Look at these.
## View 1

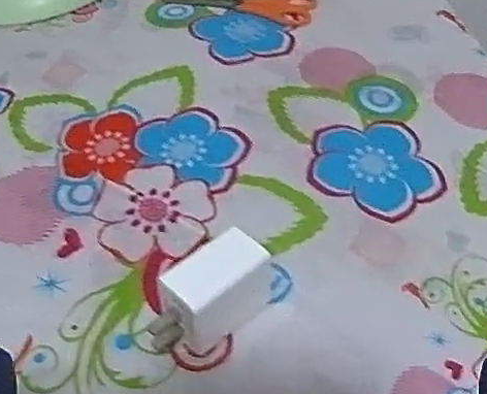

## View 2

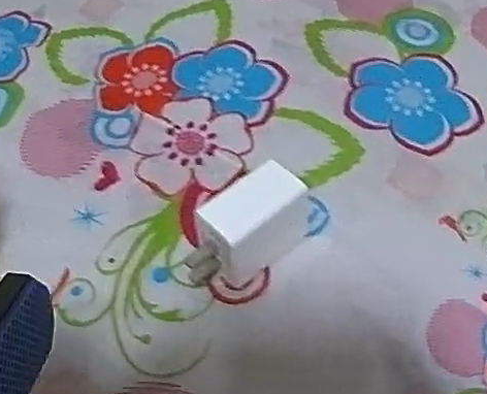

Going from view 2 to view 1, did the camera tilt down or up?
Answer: up
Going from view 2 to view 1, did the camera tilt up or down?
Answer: up
